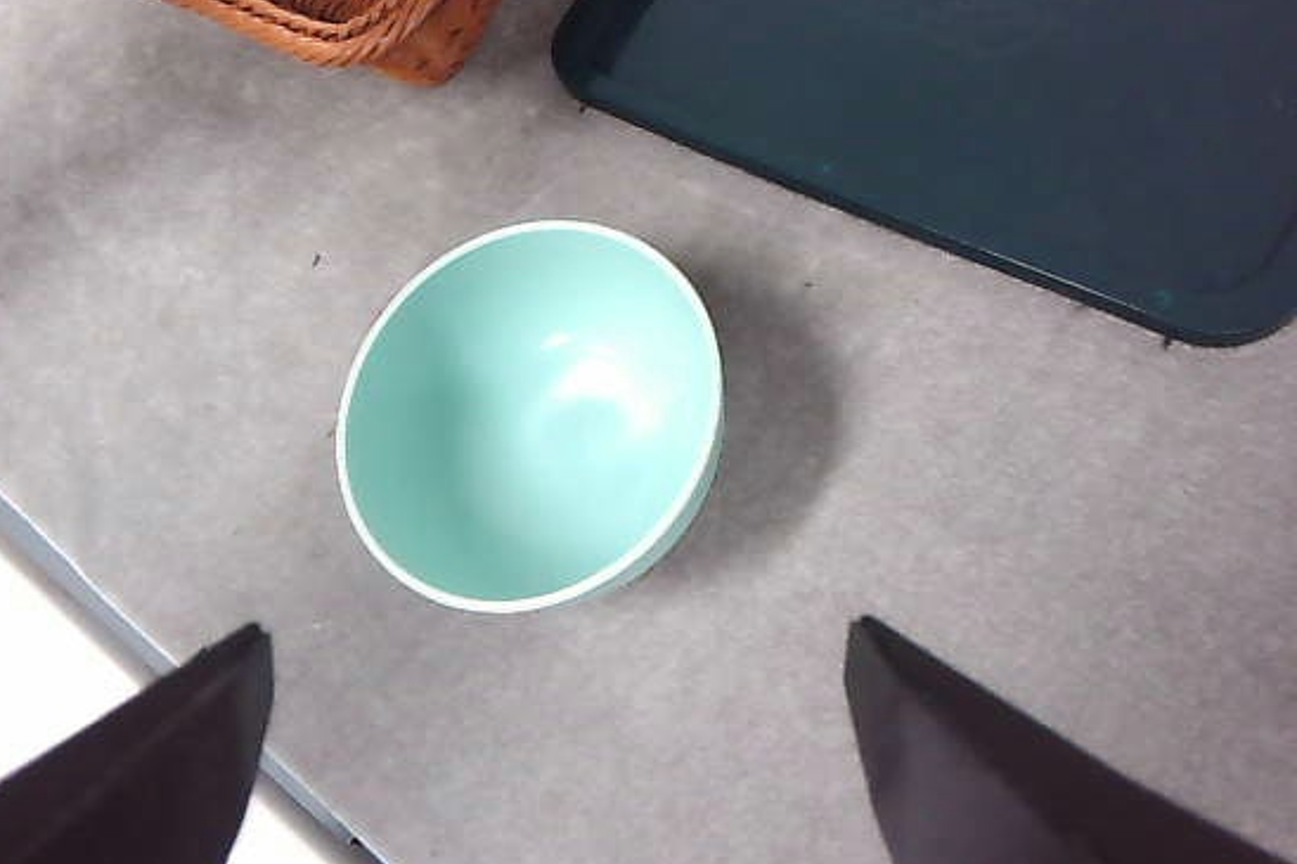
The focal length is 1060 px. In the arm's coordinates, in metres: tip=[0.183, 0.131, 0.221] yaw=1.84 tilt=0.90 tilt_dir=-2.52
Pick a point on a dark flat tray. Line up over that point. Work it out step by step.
Dark flat tray: pixel (969, 48)
Spot straight below the gripper: (850, 809)
Gap right in the image ≈ 0.067 m
Gap up in the image ≈ 0.232 m
Image right, in the arm's axes = (cos(yaw), sin(yaw)) = (cos(1.84), sin(1.84)) = (-0.266, 0.964)
Image up, in the arm's axes = (-sin(yaw), cos(yaw)) = (-0.964, -0.266)
Move = gap right × image right + gap up × image up = 0.067 × (-0.266, 0.964) + 0.232 × (-0.964, -0.266) = (-0.241, 0.003) m
New position = tip + move = (0.183, 0.131) + (-0.241, 0.003) = (-0.058, 0.134) m
Length of the move = √((-0.241)² + 0.003²) = 0.241 m
Lined up before moving (within 0.02 m)? 0.241 ≥ 0.02, so no
